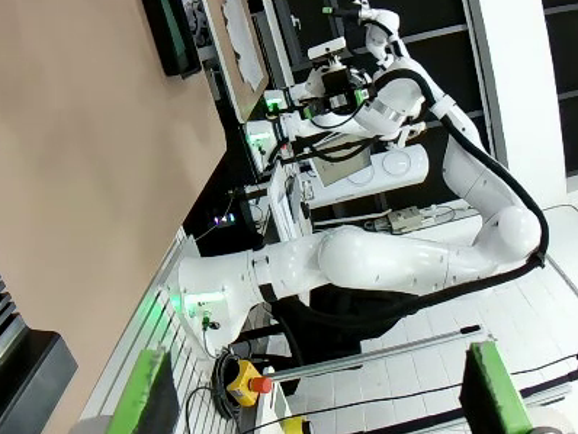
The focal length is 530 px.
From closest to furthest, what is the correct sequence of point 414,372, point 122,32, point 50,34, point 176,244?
1. point 50,34
2. point 122,32
3. point 176,244
4. point 414,372

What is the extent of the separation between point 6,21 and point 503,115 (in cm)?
495.3

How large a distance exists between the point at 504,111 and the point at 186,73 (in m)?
4.508

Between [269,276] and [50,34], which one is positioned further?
[269,276]

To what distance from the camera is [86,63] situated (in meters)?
0.544

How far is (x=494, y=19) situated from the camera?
4.348m

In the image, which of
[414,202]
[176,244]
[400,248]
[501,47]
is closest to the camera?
[400,248]

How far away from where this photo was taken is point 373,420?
3.282 metres

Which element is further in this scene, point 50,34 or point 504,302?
point 504,302

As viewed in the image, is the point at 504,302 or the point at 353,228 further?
the point at 504,302

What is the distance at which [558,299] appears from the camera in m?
3.638

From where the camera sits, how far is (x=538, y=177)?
492.5cm

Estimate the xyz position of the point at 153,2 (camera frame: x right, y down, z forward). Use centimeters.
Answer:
(-22.2, -34.3, 78.0)

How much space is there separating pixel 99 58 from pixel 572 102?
529.0 centimetres

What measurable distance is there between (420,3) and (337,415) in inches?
142.71

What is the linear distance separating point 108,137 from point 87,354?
0.253 metres

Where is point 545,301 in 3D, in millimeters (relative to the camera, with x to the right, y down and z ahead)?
(1966, 659, 3695)

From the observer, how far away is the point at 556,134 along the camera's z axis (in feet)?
15.575

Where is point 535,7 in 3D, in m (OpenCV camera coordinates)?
(2.278, -1.961, 4.278)

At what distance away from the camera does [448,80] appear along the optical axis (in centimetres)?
481.7

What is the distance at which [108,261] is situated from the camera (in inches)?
19.69

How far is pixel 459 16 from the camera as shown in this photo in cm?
452.9

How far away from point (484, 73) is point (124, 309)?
485.9 cm
